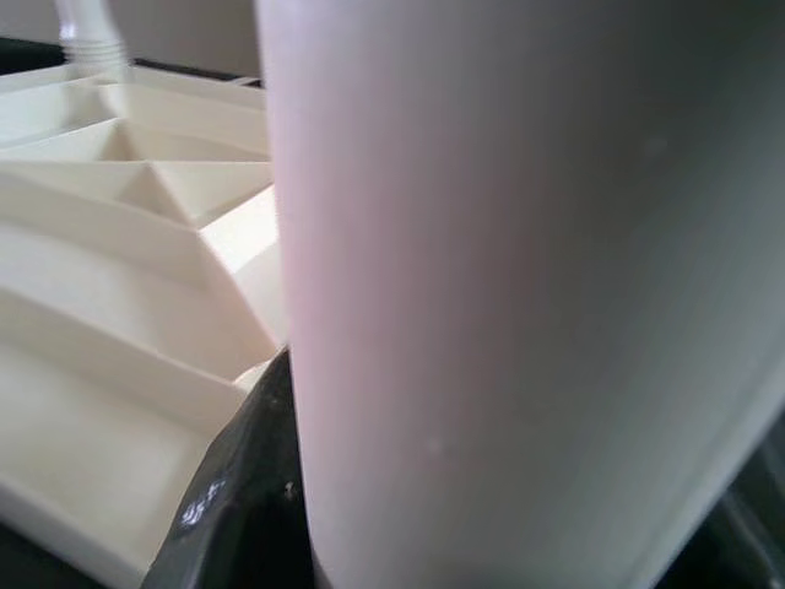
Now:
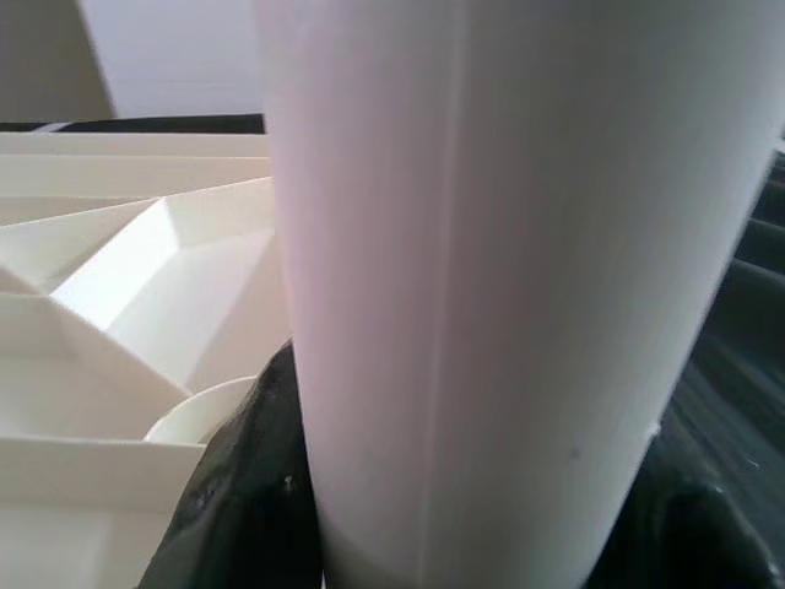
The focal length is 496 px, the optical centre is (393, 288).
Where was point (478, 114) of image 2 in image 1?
out of view
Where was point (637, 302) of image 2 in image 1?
out of view
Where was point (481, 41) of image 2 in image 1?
out of view
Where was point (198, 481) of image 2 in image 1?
on the gripper
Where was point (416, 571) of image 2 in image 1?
out of view
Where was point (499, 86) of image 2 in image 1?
out of view
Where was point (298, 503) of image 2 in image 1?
on the gripper
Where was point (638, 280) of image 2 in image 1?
out of view
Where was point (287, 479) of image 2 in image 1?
on the gripper
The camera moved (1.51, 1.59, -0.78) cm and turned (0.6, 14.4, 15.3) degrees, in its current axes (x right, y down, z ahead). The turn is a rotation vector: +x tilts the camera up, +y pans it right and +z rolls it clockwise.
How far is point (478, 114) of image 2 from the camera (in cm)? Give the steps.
Match in image 1: out of view, so can't triangulate
Estimated depth: about 4.4 cm
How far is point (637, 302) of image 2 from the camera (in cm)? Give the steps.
Match in image 1: out of view, so can't triangulate
Estimated depth: about 5.3 cm
